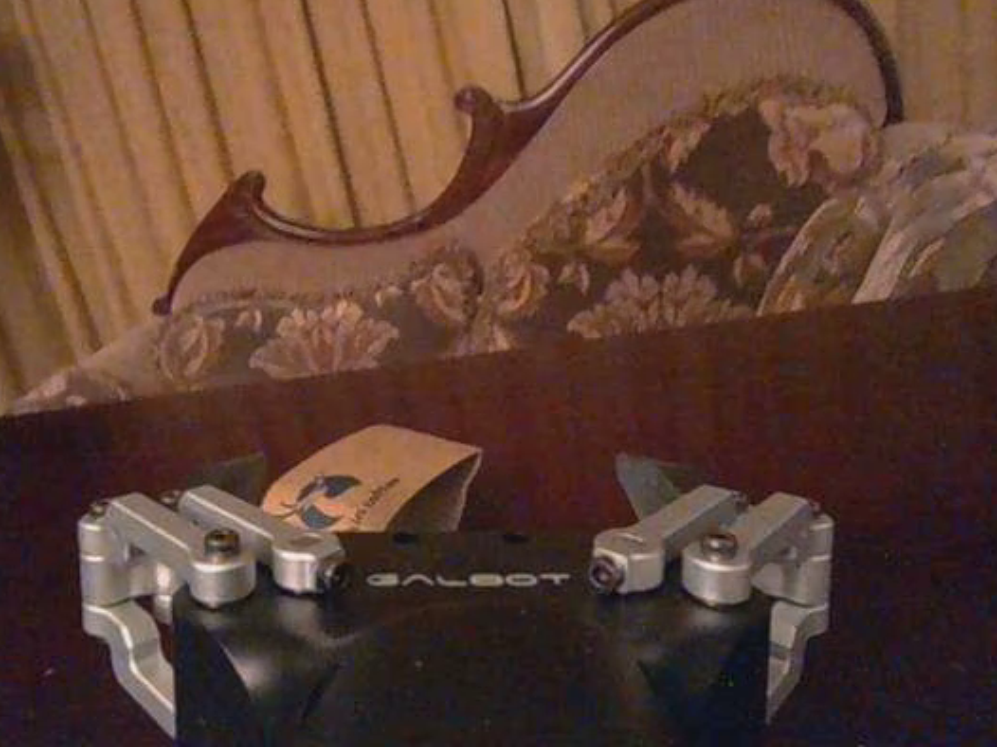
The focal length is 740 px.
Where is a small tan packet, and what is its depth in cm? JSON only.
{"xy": [387, 476], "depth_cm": 27.2}
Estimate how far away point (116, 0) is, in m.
2.23
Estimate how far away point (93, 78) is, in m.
2.32
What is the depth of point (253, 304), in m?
1.58
